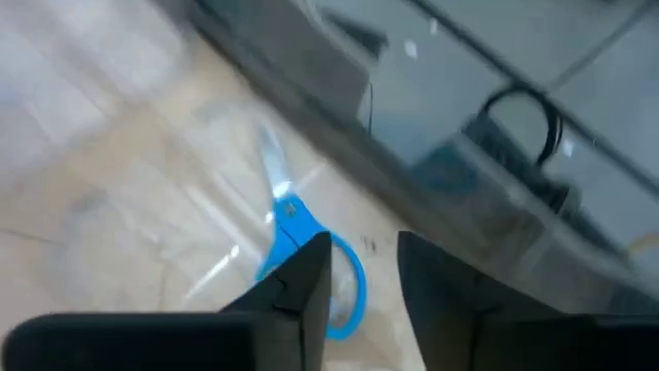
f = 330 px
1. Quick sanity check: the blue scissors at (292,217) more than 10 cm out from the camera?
Yes.
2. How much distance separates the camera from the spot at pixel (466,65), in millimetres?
270 mm.
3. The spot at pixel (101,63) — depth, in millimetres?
214 mm.
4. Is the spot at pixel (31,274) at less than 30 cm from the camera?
Yes.
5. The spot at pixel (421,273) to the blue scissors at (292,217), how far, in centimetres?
11.6 cm.
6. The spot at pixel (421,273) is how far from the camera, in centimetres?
8.2 cm.
